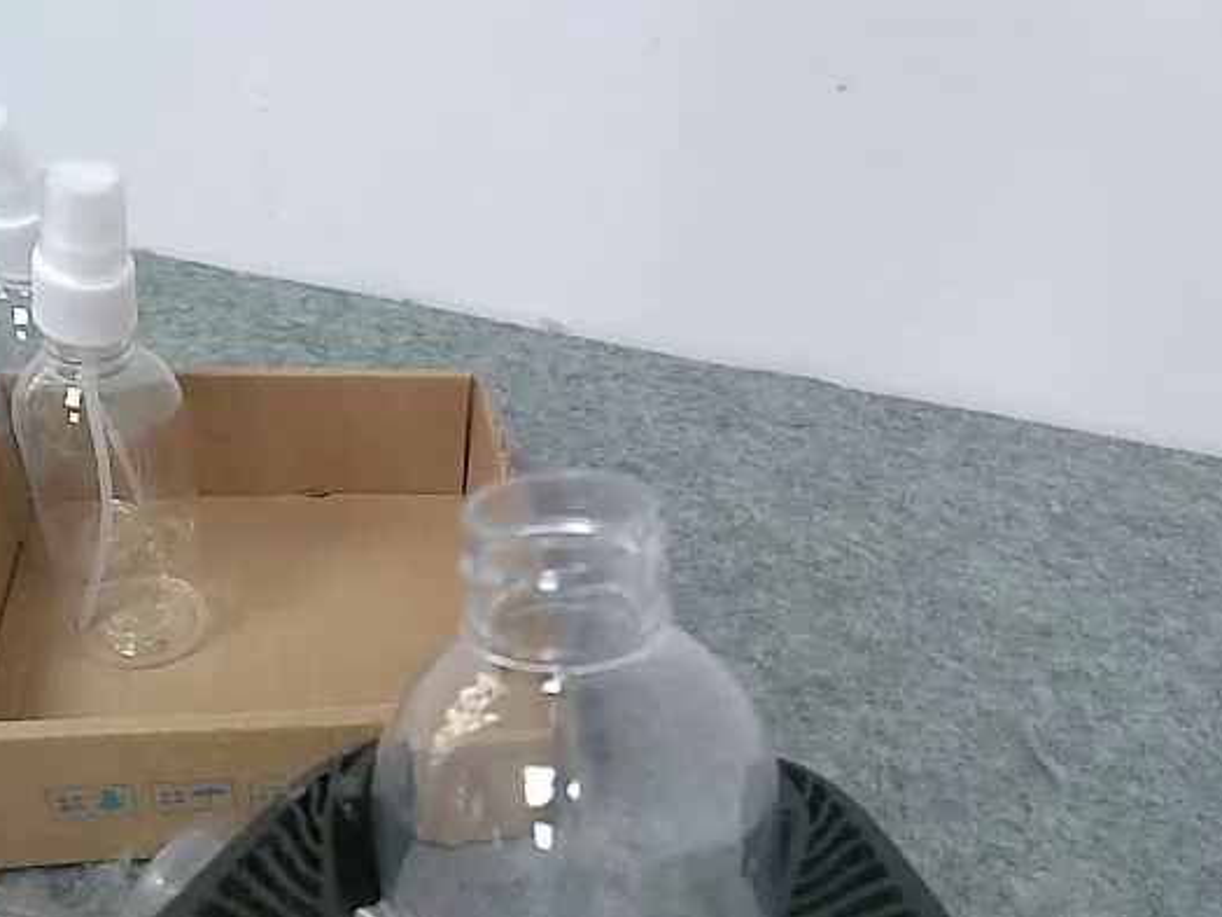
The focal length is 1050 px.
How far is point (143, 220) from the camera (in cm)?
61.2
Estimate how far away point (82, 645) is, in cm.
39.8
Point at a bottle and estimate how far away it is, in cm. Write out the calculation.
Pixel: (579, 780)
Edge pixels: (374, 795), (775, 795)
Apparent size = 775 - 374 = 401 px
Real size ≈ 4.5 cm
Distance = focal length · real size / apparent size = 1050 · 4.5 / 401 = 11.8 cm
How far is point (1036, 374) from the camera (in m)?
0.62
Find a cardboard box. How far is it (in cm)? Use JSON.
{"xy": [24, 752], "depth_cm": 29.5}
